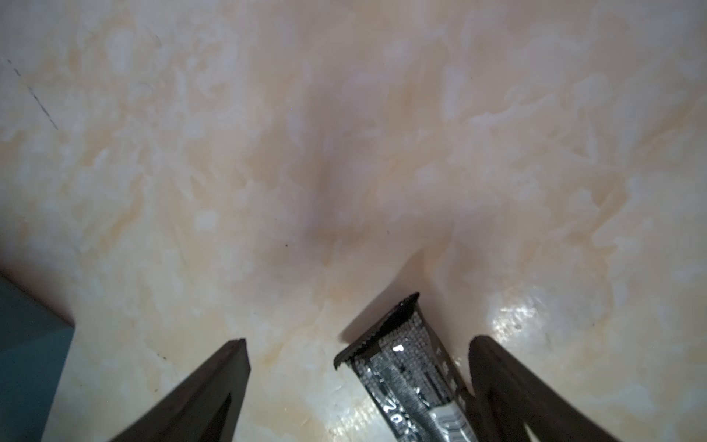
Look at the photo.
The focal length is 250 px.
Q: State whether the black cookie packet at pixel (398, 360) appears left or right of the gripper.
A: Right
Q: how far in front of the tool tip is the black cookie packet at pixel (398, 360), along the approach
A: 1.0 centimeters
